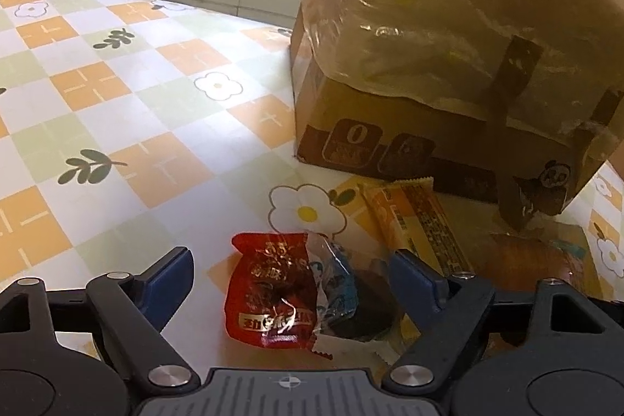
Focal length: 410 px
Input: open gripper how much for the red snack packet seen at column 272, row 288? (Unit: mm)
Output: Around 48 mm, I'd say.
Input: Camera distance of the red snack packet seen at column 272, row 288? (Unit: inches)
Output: Around 8.5 in.
